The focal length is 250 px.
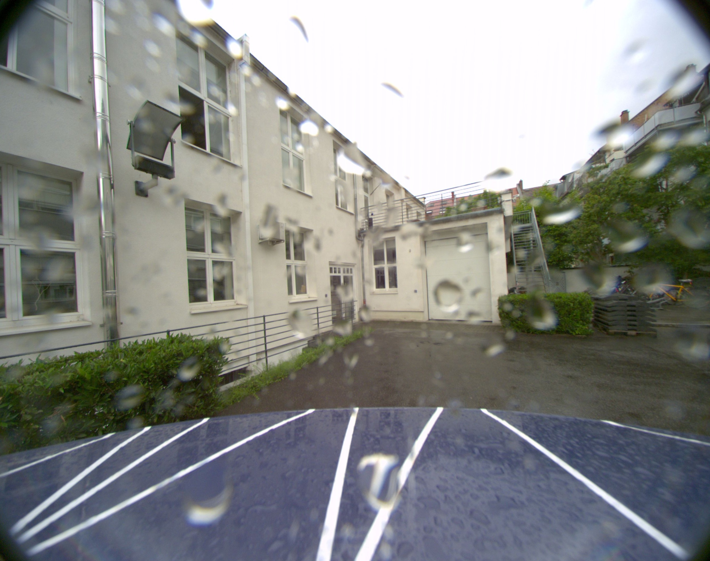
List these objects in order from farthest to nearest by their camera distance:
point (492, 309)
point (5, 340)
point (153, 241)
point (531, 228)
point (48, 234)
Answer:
1. point (531, 228)
2. point (492, 309)
3. point (48, 234)
4. point (153, 241)
5. point (5, 340)

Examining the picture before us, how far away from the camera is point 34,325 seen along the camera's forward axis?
3.77 meters

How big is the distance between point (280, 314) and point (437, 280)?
6.49 metres

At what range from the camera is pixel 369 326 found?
11.0 metres

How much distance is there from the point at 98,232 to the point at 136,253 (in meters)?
0.61

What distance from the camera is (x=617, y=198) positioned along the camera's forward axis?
37.8 ft

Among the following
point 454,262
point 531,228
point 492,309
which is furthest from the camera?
point 531,228

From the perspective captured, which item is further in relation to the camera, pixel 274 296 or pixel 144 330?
pixel 274 296

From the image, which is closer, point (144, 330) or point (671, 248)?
point (144, 330)

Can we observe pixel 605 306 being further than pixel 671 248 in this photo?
No

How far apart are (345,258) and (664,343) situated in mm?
9292

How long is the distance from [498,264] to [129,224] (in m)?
9.84

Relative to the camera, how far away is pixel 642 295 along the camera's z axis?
9.12m

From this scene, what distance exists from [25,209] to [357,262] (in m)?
8.89

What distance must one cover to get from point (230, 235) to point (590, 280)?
20453 mm

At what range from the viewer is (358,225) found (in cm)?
1159

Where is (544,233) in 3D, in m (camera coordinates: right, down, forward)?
(13.13, -3.49, 17.39)

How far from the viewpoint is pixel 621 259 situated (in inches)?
605

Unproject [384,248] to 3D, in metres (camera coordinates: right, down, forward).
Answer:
(1.26, -1.58, 11.18)

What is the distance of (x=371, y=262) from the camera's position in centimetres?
1143

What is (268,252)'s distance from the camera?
7013mm

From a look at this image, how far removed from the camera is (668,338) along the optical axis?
602cm

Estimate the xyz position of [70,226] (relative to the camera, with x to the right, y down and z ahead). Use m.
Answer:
(-5.56, -1.11, 4.85)
